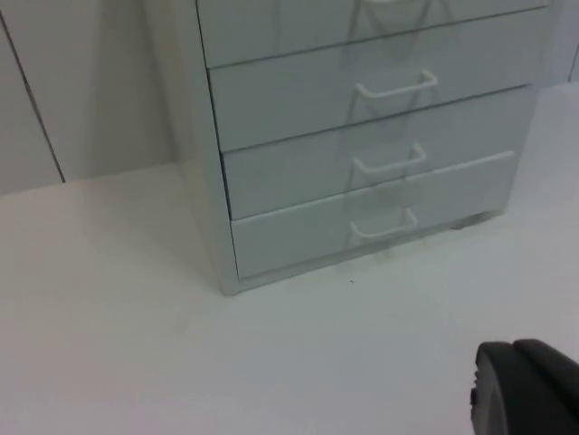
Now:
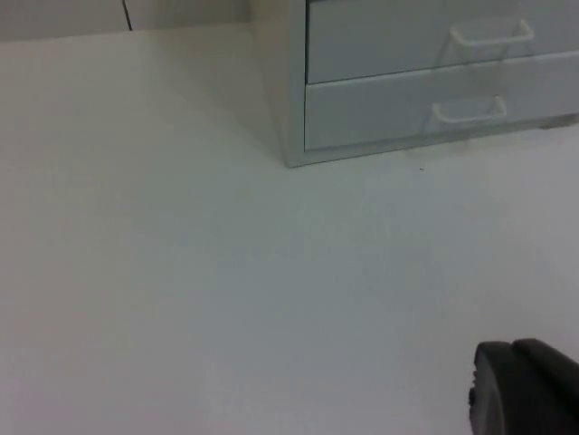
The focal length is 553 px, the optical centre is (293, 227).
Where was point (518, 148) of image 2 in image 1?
[436, 250]
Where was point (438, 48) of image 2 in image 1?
[345, 176]
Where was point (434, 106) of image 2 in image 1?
[352, 224]
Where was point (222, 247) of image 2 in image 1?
[165, 388]
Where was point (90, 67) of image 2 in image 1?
[24, 222]
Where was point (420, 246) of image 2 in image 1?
[358, 358]
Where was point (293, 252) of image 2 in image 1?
[237, 383]
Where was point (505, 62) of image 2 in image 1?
[407, 179]
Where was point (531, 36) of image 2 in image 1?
[424, 158]
